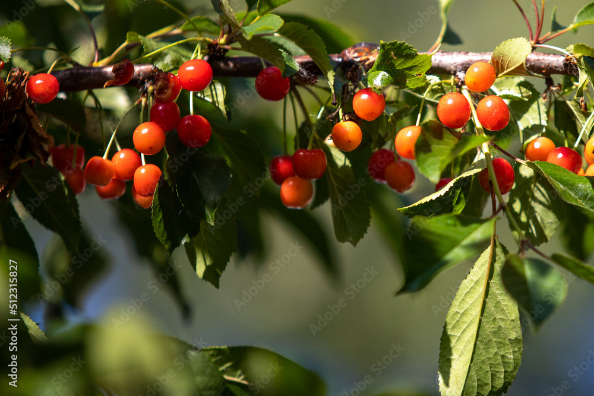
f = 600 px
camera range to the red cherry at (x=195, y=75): 0.31 meters
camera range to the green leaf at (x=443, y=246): 0.25 meters
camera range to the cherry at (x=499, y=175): 0.29 meters
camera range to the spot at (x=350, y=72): 0.34 meters
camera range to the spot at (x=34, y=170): 0.36 meters
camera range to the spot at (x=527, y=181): 0.37 meters
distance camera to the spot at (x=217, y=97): 0.35 meters
